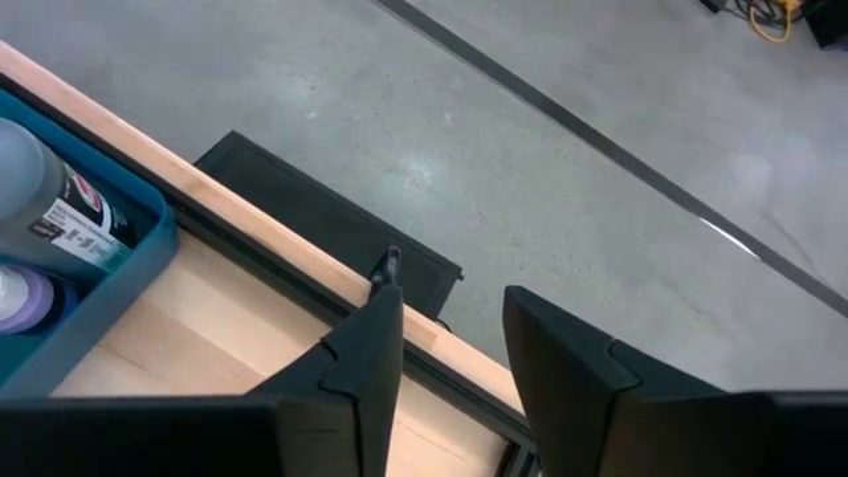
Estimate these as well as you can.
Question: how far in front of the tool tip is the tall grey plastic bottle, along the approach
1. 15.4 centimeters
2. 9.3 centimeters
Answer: 2

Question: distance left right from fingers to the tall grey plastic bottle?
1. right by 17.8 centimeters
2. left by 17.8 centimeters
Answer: 2

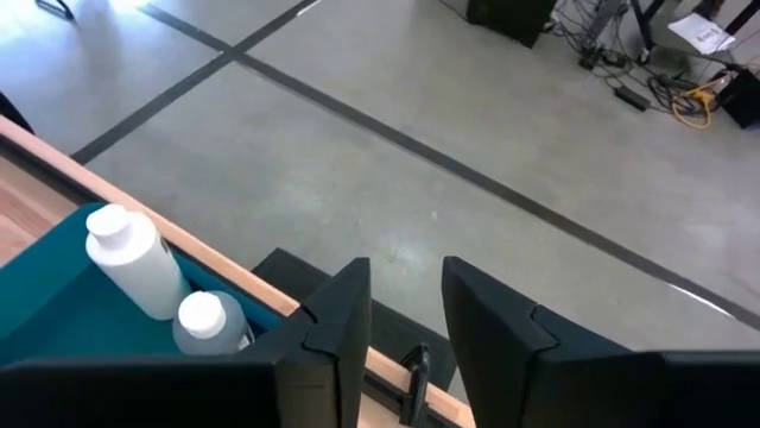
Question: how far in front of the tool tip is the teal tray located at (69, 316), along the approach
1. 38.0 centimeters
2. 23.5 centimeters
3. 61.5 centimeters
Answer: 2

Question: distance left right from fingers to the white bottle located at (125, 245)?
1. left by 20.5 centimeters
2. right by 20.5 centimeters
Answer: 1

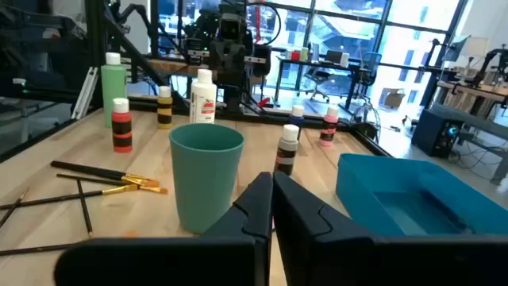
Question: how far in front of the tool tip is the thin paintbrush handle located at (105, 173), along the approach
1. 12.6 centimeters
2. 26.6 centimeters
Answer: 2

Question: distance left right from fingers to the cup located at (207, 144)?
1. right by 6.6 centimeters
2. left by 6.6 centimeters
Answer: 2

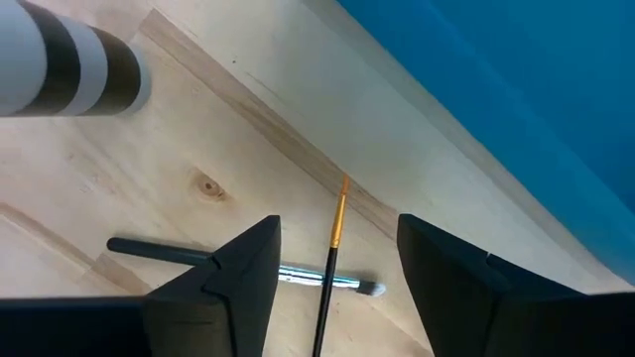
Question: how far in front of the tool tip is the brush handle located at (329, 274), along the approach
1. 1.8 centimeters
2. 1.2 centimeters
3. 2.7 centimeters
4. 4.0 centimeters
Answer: 4

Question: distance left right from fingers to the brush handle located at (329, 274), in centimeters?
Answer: Left by 0.3 centimeters.

